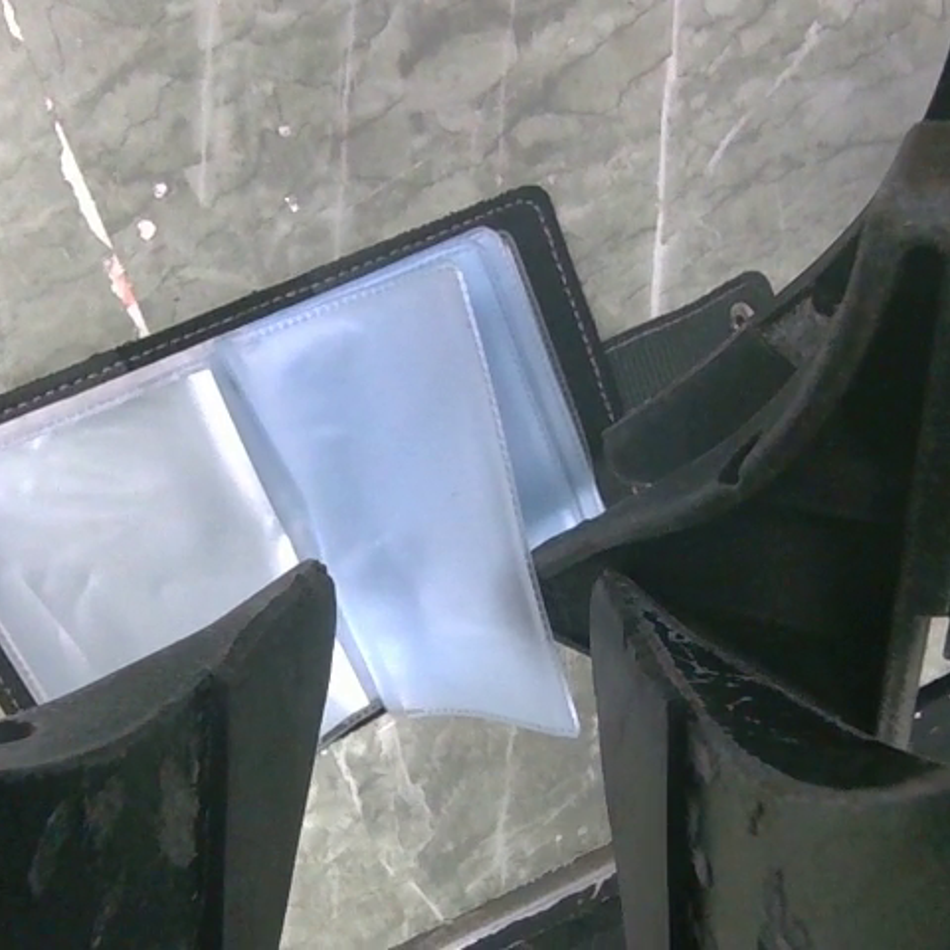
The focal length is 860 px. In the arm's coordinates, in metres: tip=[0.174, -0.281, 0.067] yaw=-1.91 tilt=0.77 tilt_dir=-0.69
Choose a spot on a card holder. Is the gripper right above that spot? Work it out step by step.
Card holder: at (349, 426)
Going straight down, the gripper lands at: (404, 521)
Gap right in the image ~ -0.012 m
Gap up in the image ~ 0.021 m
Image right, in the arm's axes = (cos(yaw), sin(yaw)) = (cos(-1.91), sin(-1.91)) = (-0.333, -0.943)
Image up, in the arm's axes = (-sin(yaw), cos(yaw)) = (0.943, -0.333)
Move = gap right * image right + gap up * image up = -0.012 * (-0.333, -0.943) + 0.021 * (0.943, -0.333) = (0.024, 0.004) m
Goal = tip + move = (0.174, -0.281) + (0.024, 0.004) = (0.198, -0.277) m
Length of the move = sqrt(0.024**2 + 0.004**2) = 0.024 m
Lined up (within 0.02 m)? 0.024 >= 0.02, so no
